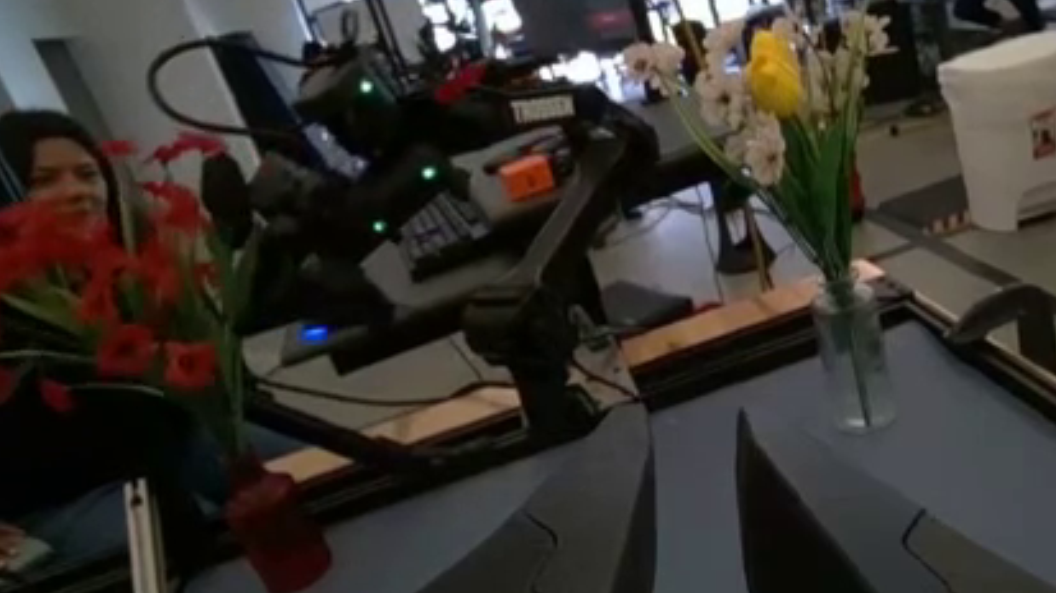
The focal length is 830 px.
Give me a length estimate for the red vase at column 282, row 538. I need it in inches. I'd say 4.7 inches.
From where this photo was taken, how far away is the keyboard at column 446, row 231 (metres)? The keyboard at column 446, row 231 sits about 1.253 metres away.
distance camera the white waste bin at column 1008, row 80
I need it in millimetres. Looks like 2792 millimetres.
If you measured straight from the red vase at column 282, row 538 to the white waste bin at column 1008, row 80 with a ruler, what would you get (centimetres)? That's roughly 280.1 centimetres.
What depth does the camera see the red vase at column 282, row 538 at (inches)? The depth is 27.3 inches.
